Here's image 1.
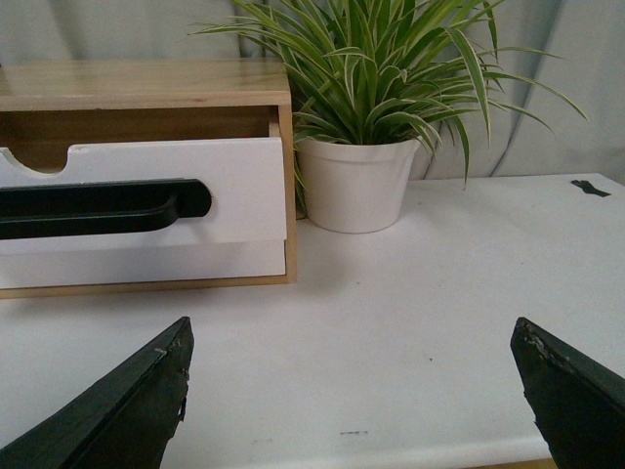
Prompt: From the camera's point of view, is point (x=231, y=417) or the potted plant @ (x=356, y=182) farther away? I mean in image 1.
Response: The potted plant @ (x=356, y=182)

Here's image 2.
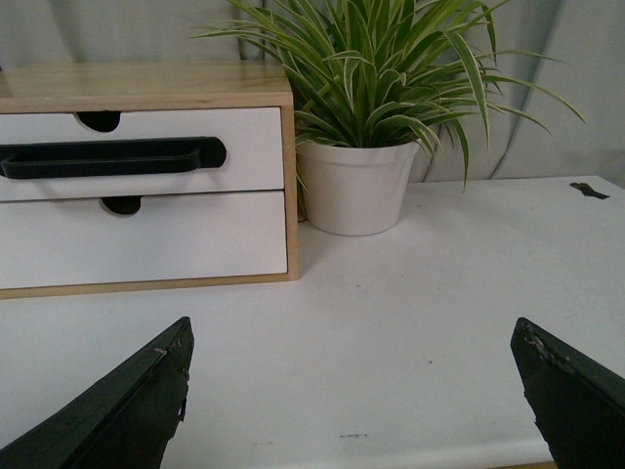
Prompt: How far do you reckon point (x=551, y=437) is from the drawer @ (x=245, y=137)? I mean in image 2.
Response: About 0.324 meters

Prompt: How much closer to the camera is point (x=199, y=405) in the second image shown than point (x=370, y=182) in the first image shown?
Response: 0.178 meters

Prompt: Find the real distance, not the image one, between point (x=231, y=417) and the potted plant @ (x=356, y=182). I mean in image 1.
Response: About 0.309 meters

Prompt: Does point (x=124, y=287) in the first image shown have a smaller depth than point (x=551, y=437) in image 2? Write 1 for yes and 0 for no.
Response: 0

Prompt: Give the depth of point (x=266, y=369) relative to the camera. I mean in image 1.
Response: About 0.346 meters

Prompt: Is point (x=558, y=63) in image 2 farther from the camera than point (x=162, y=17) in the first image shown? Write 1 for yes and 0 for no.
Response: 1

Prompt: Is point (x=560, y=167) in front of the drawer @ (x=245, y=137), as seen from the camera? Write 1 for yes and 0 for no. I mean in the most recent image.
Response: 0

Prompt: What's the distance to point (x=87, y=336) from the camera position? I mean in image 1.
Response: About 0.380 meters

